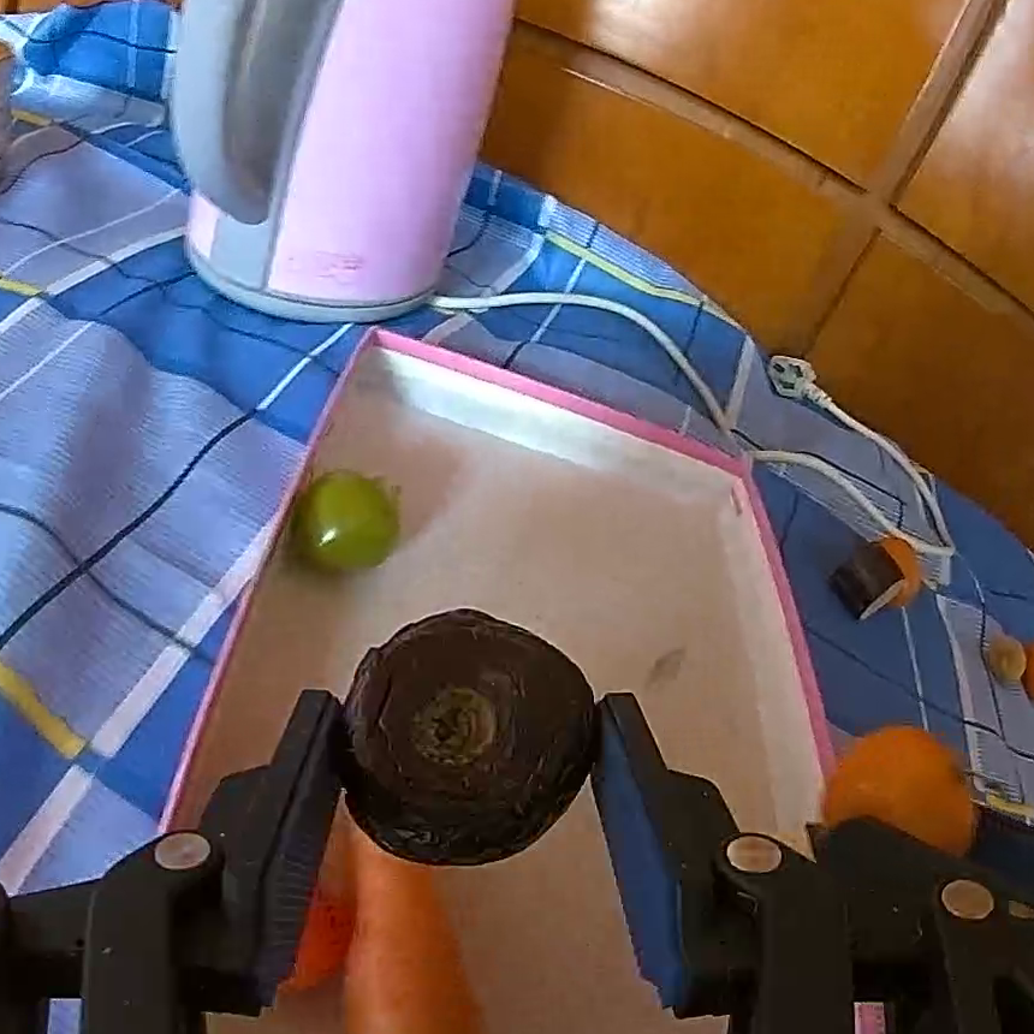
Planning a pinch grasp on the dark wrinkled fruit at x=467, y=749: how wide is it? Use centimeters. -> Approximately 3.8 cm.
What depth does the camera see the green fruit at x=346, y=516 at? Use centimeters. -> Approximately 22.2 cm.
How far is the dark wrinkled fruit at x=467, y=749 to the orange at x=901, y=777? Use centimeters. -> Approximately 9.8 cm.
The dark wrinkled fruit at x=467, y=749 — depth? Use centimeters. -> Approximately 10.6 cm.
